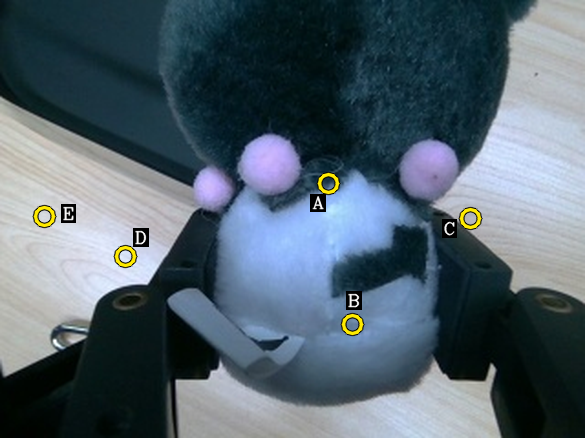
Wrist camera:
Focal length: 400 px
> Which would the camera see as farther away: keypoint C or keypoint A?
Keypoint C, I'd say.
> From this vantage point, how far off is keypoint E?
It's 11.3 in away.
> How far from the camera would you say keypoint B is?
About 2.8 in.
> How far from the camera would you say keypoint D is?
Keypoint D sits about 11.0 in away.
